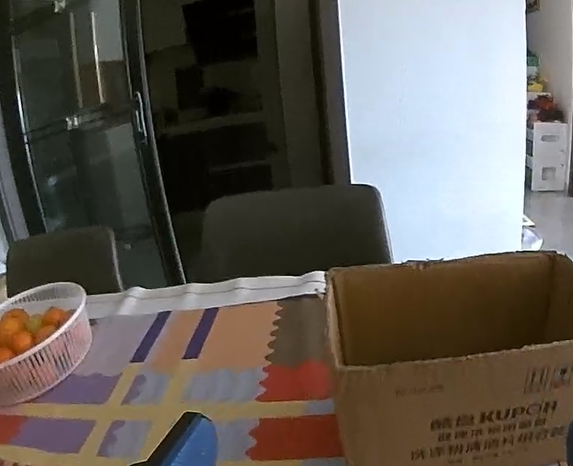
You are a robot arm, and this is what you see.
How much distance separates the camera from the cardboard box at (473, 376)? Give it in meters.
0.267 meters or so.
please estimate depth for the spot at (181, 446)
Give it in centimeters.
It's roughly 9.7 centimeters from the lens.
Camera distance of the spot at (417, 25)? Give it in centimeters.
About 124.7 centimeters from the camera.
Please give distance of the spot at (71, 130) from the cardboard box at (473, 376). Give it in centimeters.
Roughly 182.6 centimeters.
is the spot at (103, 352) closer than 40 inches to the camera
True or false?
True.
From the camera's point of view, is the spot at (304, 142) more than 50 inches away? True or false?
True.
